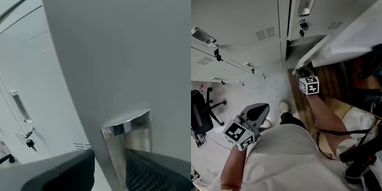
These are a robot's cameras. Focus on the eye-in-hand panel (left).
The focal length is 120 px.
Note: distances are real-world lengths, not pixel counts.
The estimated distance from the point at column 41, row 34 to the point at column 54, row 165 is 8.5 inches.
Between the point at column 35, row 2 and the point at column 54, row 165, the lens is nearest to the point at column 54, row 165.
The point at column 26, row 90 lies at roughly 11.5 inches from the camera.
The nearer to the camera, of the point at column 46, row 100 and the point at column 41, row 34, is the point at column 41, row 34.
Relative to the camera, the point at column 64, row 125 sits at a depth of 11.9 inches.
